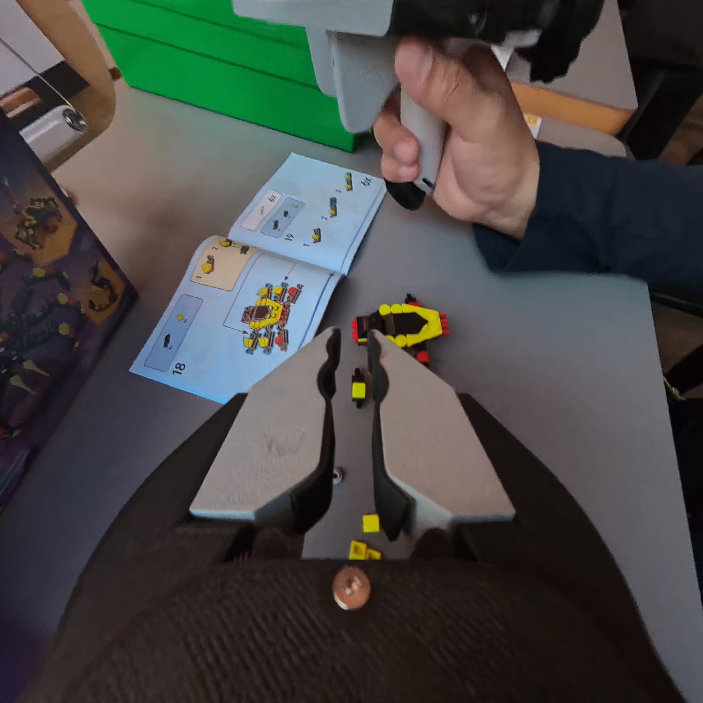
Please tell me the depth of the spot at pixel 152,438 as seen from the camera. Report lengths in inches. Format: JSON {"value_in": 7.4}
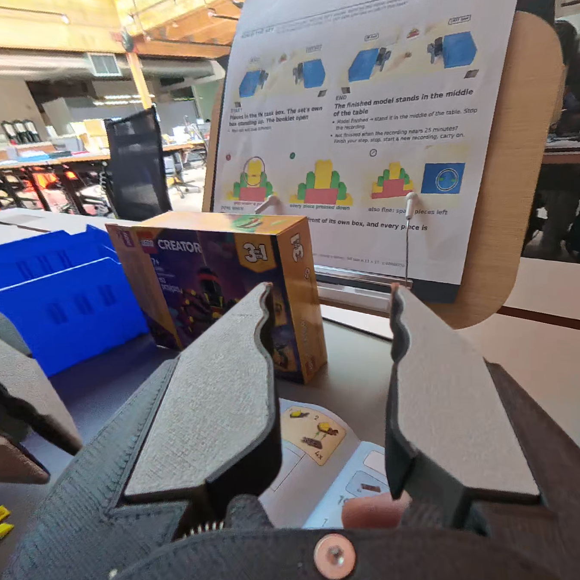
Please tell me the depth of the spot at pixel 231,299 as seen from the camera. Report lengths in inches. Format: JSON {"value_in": 11.9}
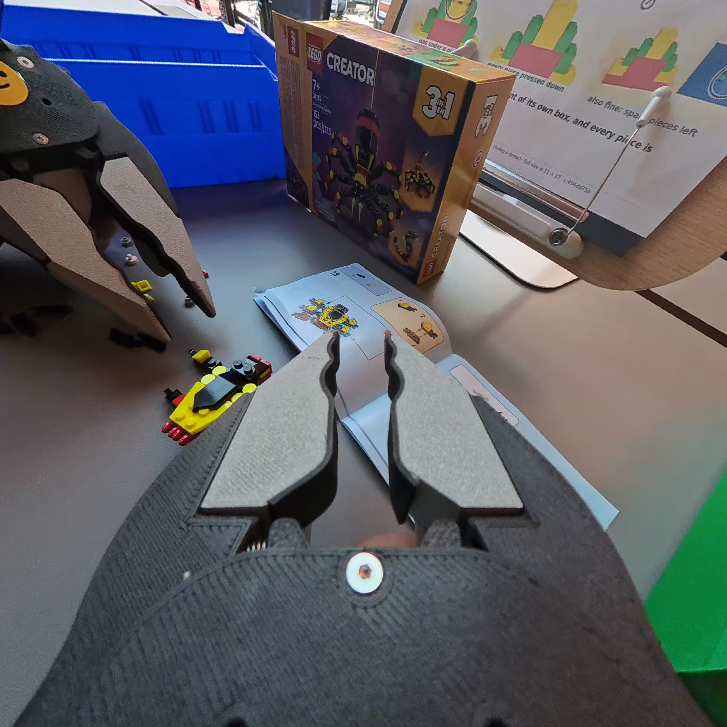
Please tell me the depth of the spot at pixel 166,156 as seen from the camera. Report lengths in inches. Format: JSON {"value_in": 12.1}
